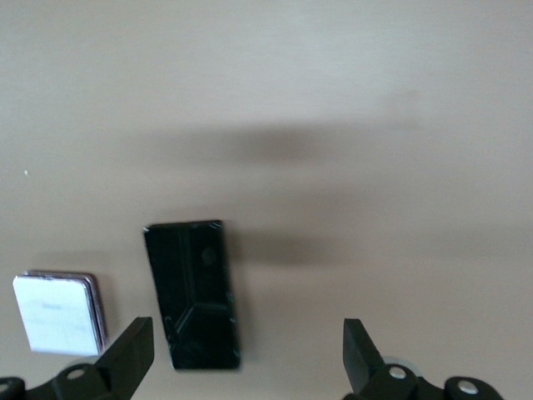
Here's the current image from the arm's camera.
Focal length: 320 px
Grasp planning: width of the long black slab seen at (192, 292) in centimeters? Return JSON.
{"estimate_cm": 7.2}
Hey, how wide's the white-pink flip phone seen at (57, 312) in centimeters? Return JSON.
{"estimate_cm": 8.3}
